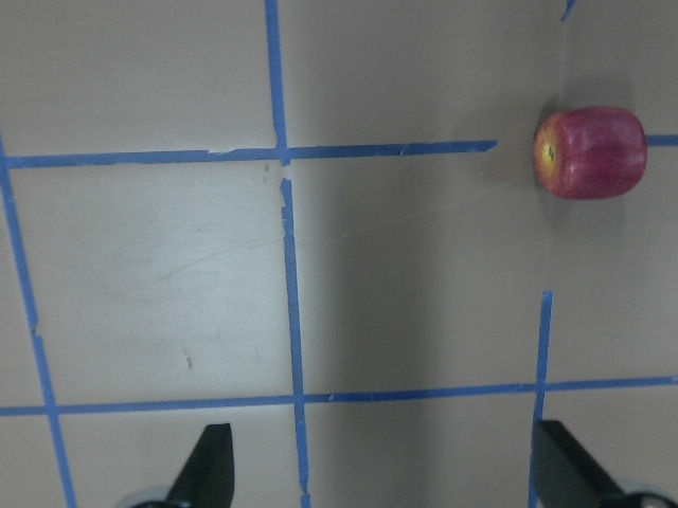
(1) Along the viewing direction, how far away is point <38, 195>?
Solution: 16.7 in.
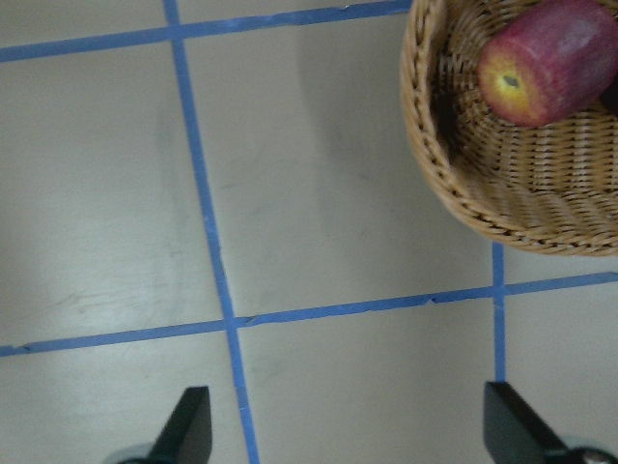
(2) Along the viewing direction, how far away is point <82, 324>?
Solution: 15.1 in.
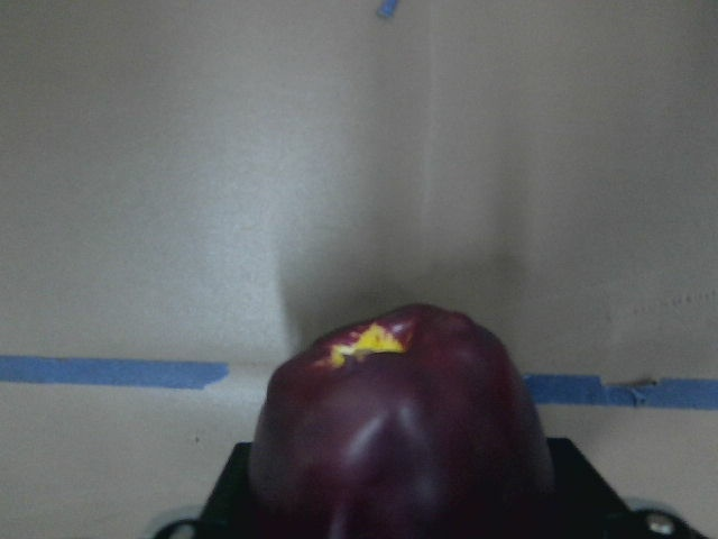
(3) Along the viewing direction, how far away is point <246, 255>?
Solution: 5.8 in.
